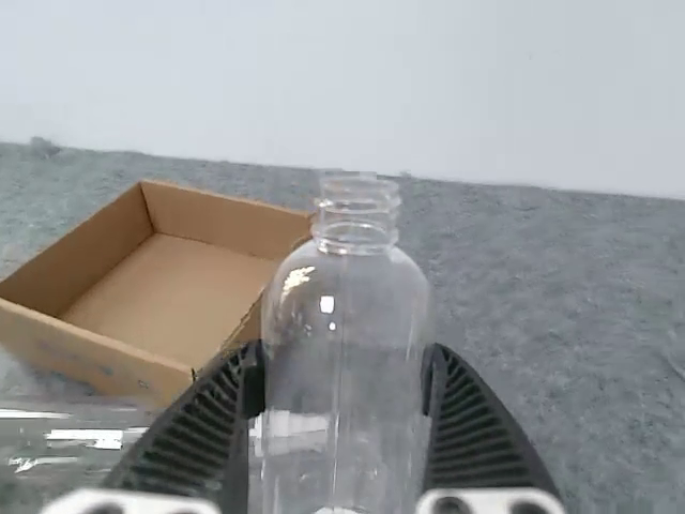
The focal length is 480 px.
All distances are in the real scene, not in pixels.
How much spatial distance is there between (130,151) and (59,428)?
1.222 feet

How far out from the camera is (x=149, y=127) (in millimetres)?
543

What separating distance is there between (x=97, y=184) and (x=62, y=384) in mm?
277

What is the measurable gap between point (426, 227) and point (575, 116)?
17.4 centimetres

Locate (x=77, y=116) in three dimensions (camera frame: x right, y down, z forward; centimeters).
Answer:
(-31.2, -16.1, 54.9)

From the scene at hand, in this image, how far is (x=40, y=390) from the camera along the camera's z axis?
31.2cm

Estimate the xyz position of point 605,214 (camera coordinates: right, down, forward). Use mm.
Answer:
(249, -43, 478)

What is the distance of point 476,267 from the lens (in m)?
0.415

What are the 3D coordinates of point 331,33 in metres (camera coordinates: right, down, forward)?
(-0.019, -0.204, 0.440)

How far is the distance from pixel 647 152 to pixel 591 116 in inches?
2.81

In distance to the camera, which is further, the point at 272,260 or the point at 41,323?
the point at 272,260

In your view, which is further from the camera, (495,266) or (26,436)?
(495,266)

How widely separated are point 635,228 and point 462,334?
23.1cm

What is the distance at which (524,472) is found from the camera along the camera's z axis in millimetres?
82

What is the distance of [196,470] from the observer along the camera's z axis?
3.33 inches

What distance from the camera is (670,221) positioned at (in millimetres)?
473

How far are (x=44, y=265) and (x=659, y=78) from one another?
0.527 meters

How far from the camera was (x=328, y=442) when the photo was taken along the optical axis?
0.121m

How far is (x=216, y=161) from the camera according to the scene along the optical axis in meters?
0.556

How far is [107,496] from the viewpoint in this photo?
7.4 cm

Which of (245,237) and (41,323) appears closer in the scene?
(41,323)
